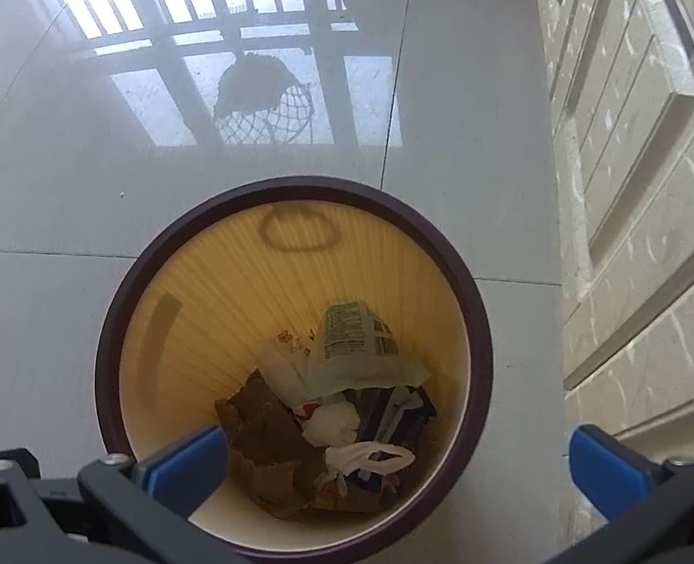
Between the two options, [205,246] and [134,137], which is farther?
[134,137]

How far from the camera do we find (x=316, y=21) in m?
0.810

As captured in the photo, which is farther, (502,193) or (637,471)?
(502,193)

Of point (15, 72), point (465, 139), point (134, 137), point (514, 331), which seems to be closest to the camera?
point (514, 331)

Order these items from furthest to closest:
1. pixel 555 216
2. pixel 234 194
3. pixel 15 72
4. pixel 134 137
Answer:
pixel 15 72 → pixel 134 137 → pixel 555 216 → pixel 234 194

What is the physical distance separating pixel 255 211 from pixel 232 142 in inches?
15.58

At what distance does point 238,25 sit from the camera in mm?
836

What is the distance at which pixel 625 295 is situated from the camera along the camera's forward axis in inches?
12.16

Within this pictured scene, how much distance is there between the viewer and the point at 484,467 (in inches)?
19.68

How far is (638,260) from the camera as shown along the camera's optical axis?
0.287m

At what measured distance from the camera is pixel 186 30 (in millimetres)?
853

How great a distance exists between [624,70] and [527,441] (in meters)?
0.368

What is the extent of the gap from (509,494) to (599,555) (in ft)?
1.576

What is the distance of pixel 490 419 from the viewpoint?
52.0 centimetres

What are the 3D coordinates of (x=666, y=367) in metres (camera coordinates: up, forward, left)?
(-0.044, 0.235, -0.164)

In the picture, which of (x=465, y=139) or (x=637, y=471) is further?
(x=465, y=139)

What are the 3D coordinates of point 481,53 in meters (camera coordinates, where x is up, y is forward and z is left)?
(0.350, 0.735, -0.197)

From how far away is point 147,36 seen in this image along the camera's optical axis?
0.865 metres

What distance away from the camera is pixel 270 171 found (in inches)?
27.11

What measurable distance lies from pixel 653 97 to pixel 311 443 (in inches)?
14.93

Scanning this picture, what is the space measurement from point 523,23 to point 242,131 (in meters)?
0.478

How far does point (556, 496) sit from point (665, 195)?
350mm

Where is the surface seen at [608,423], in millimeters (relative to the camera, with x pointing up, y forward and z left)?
(-94, 313, -173)
